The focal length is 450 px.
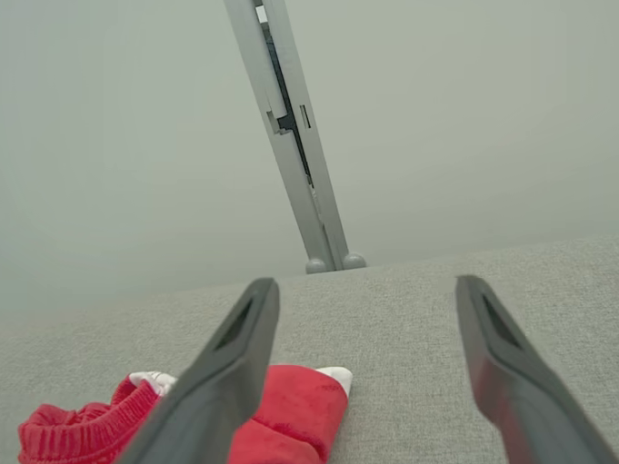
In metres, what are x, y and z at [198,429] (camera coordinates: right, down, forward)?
(-0.017, 0.031, 0.071)

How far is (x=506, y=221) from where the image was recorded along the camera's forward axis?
0.696m

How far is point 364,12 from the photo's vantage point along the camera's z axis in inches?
24.34

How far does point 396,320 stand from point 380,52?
42.6cm

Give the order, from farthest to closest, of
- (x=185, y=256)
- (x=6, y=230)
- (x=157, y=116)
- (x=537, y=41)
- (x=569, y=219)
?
(x=6, y=230) → (x=185, y=256) → (x=157, y=116) → (x=569, y=219) → (x=537, y=41)

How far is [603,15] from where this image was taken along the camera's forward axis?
0.550m

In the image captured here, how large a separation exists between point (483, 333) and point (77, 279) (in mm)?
1018

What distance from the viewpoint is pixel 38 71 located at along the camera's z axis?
77.3 centimetres

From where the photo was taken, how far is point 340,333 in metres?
0.363

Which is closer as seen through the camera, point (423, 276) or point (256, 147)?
point (423, 276)

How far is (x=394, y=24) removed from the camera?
0.616m

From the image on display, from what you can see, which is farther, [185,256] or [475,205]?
[185,256]

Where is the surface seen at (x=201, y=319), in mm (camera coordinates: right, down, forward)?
(-106, 87, 452)

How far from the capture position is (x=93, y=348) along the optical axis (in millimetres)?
457

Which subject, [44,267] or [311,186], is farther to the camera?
[44,267]

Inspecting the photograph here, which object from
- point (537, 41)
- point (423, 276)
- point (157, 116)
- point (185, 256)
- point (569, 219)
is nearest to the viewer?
point (423, 276)

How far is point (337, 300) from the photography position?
41.7cm

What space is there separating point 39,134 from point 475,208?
29.79 inches

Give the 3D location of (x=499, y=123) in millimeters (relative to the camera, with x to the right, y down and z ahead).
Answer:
(275, -157, 636)

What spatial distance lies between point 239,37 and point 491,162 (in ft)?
1.361

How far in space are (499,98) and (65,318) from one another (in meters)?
0.634

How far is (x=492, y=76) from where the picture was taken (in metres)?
0.612

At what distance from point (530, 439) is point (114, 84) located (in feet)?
2.666
